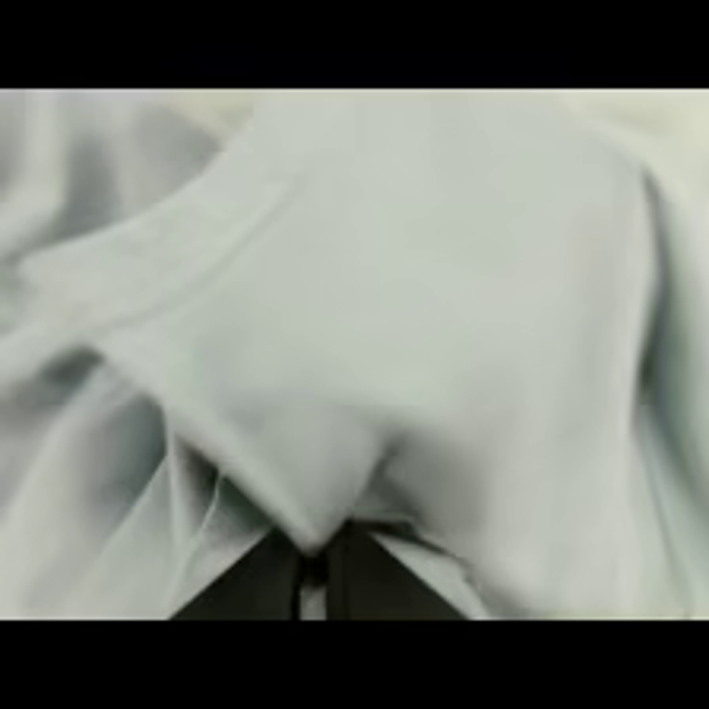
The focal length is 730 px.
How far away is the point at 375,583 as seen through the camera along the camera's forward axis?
146 mm
